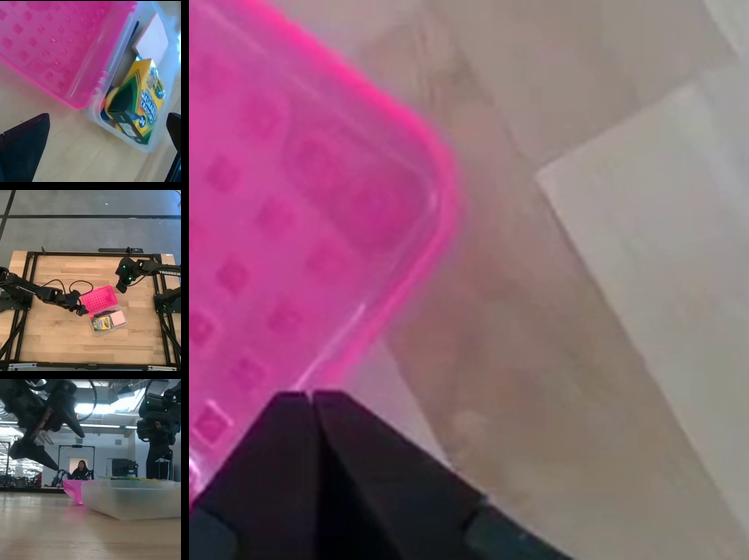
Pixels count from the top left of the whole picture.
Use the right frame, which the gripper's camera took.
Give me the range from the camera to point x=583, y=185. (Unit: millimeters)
205 millimeters
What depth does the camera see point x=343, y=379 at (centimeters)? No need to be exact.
21 centimeters
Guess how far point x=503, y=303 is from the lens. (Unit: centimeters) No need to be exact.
21 centimeters
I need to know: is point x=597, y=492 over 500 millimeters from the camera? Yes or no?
no
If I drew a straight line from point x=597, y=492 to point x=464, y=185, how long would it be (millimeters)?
73 millimeters
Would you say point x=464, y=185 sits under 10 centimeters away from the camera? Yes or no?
no
